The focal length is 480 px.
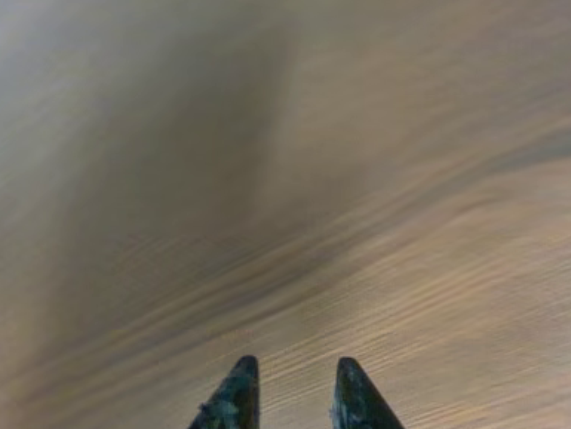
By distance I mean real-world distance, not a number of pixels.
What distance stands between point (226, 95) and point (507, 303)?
180 millimetres

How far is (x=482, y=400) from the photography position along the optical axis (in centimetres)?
18.4

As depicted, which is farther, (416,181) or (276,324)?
(276,324)

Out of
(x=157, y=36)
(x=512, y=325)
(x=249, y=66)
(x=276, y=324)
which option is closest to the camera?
(x=512, y=325)

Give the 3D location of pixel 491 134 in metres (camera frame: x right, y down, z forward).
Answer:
(0.084, -0.033, 0.193)

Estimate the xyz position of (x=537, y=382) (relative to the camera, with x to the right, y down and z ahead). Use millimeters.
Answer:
(93, 62, 175)

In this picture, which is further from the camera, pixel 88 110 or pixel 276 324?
pixel 88 110

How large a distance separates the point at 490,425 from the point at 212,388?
13.7 centimetres

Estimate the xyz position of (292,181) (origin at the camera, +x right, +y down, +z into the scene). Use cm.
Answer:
(0.4, -1.6, 24.2)

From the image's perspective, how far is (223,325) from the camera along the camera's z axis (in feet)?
0.83

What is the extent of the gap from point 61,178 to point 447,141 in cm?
27.0

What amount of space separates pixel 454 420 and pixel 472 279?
0.06m

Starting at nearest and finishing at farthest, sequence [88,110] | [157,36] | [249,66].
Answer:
[249,66], [157,36], [88,110]

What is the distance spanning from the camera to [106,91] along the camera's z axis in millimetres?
330

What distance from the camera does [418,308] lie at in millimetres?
201

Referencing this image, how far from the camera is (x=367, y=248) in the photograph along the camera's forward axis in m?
0.22

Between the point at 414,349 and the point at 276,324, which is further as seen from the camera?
the point at 276,324

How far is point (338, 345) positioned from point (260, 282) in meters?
0.05

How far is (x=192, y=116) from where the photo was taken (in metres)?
0.28

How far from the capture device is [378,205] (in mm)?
216

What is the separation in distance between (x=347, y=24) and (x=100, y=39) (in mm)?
194

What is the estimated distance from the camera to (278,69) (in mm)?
254

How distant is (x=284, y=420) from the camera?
0.23m
